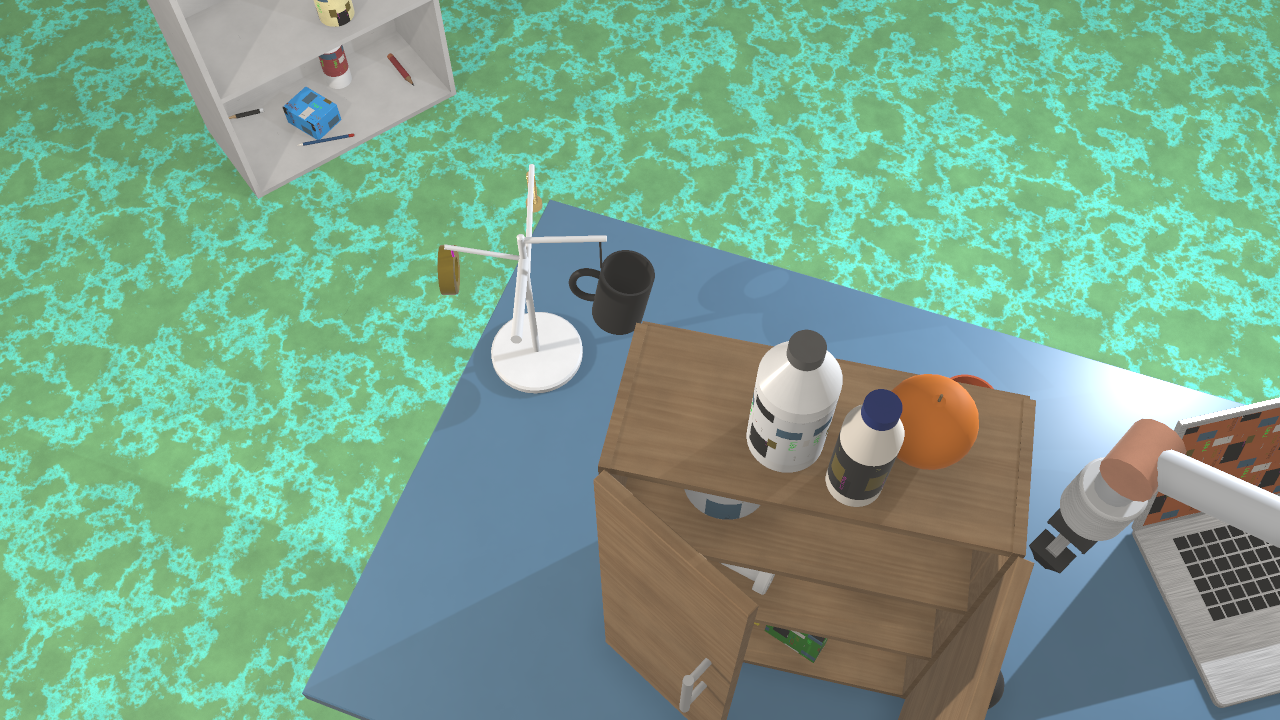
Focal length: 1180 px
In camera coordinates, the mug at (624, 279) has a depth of 154 centimeters.
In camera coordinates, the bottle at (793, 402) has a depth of 93 centimeters.
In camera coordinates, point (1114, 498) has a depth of 115 centimeters.
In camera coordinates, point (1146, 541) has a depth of 151 centimeters.
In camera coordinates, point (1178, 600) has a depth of 147 centimeters.
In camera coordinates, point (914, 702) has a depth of 131 centimeters.
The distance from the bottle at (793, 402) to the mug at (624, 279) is 64 centimeters.
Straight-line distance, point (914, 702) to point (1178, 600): 41 centimeters.
